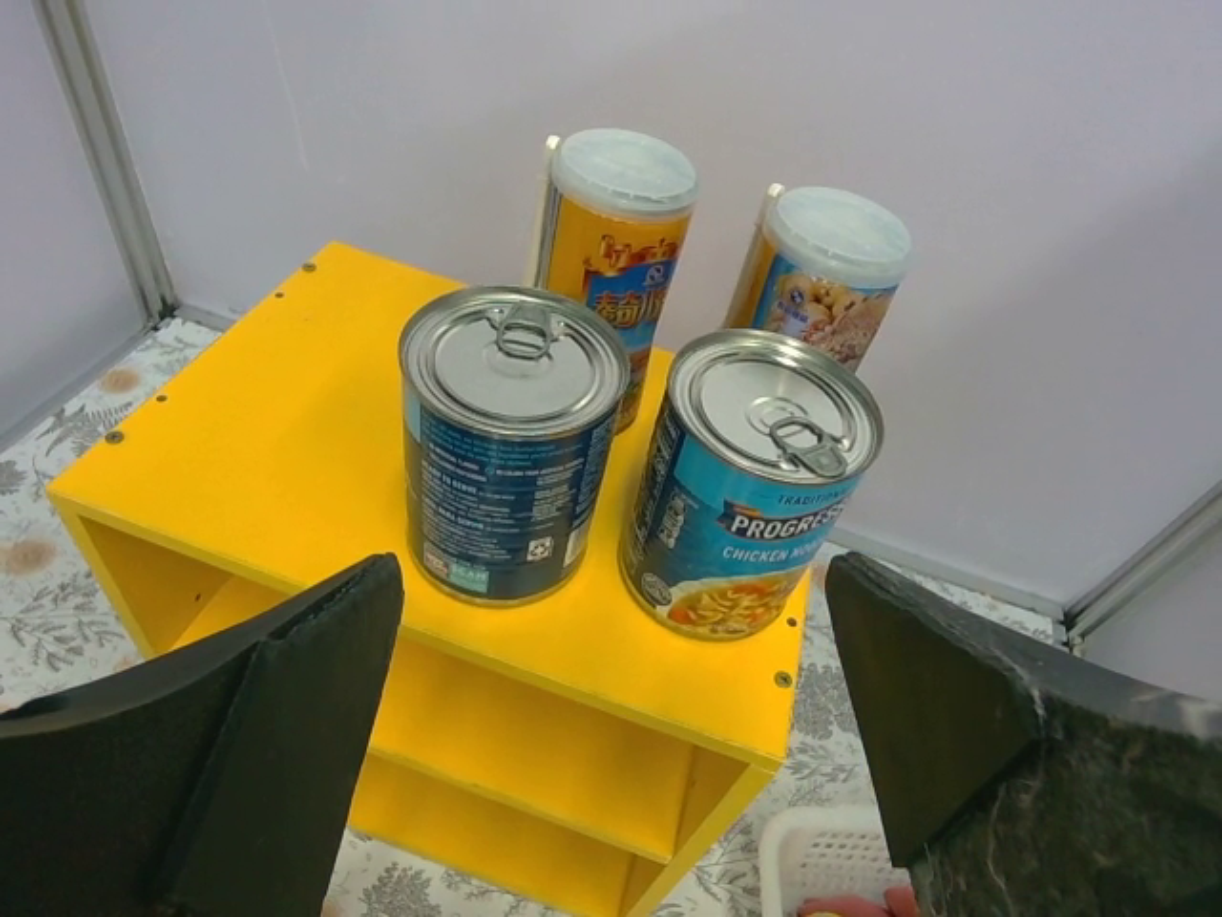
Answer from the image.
Q: If a laser pointer held at the silver pull-tab lid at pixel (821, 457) put its dot on the tall picture-labelled can at pixel (617, 186), in which direction across the image was it shining, left or right?
A: left
Q: Suppose the silver pull-tab lid is centered in the frame; which way should the camera turn to center the tall picture-labelled can at pixel (617, 186) instead, right or left?
A: left
